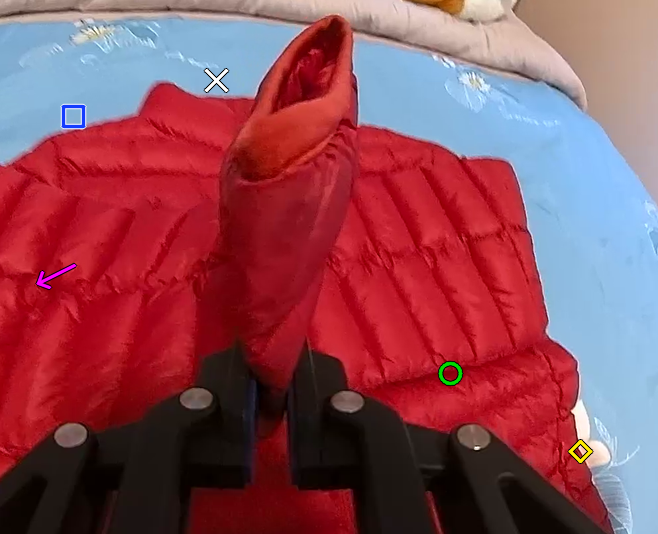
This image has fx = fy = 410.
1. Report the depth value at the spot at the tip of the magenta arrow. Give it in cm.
Estimated at 17.2 centimeters.
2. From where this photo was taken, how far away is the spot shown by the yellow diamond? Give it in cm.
It's roughly 24.6 centimeters from the lens.
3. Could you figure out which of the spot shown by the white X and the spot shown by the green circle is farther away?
Farther: the spot shown by the white X
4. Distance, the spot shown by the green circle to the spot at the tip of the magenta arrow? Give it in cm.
I get 23.6 centimeters.
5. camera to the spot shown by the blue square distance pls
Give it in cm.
It's roughly 30.8 centimeters from the lens.
